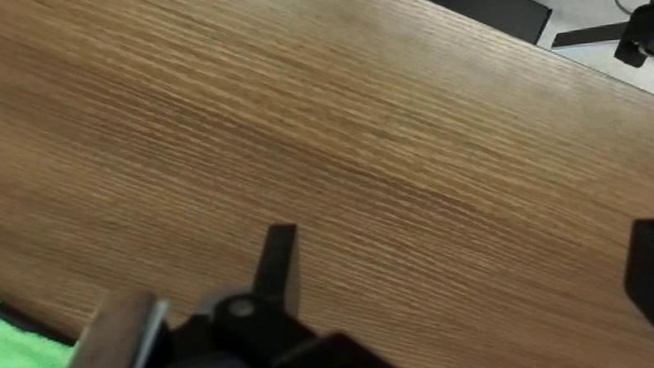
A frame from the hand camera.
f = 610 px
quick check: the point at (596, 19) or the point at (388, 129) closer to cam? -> point at (388, 129)
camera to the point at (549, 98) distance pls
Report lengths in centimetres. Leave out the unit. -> 38.3
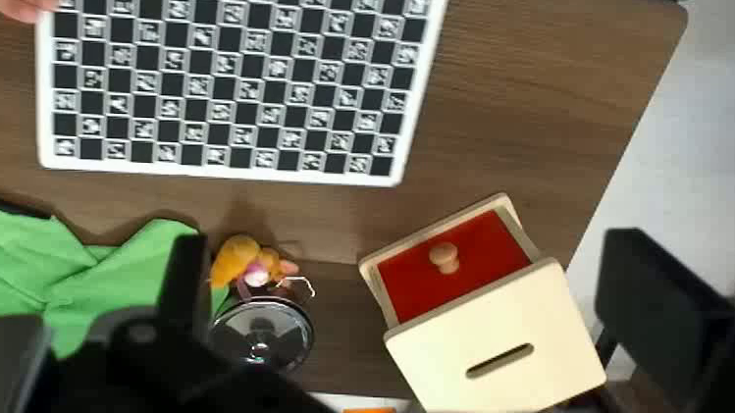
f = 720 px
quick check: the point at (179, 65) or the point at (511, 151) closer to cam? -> point at (179, 65)
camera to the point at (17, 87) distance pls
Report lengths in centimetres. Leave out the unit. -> 53.3
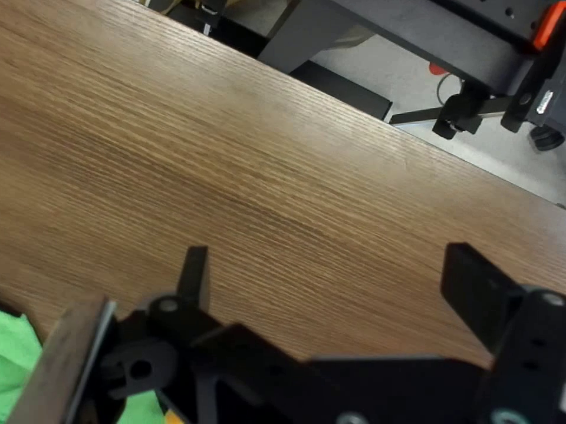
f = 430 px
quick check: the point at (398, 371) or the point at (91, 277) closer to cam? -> point at (398, 371)
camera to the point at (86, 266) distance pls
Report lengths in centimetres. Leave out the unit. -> 36.2
